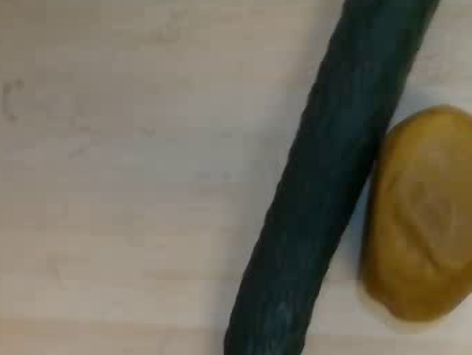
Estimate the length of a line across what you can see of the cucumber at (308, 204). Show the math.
Actual size: about 3.6 cm
Opposite edges: (276, 192), (349, 220)
Size in pixels = sqrt((349 - 276)^2 + (220 - 192)^2) = 78 px
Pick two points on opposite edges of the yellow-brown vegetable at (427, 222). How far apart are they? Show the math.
Actual size: about 9.1 cm
Opposite edges: (417, 319), (440, 106)
Size in pixels = sqrt((440 - 417)^2 + (319 - 106)^2) = 214 px
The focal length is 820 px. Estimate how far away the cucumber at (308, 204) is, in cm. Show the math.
Depth = focal length * actual size / size in pixels = 820 * 3.6 / 78 = 37.8 cm
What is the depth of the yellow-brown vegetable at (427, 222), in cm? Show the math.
Depth = focal length * actual size / size in pixels = 820 * 9.1 / 214 = 34.9 cm
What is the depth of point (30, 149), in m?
0.444
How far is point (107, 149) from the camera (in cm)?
43.5
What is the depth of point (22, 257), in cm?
43.8
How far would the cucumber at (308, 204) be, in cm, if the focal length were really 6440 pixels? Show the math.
Depth = focal length * actual size / size in pixels = 6440 * 3.6 / 78 = 297.2 cm
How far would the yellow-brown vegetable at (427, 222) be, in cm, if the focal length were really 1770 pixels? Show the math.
Depth = focal length * actual size / size in pixels = 1770 * 9.1 / 214 = 75.3 cm
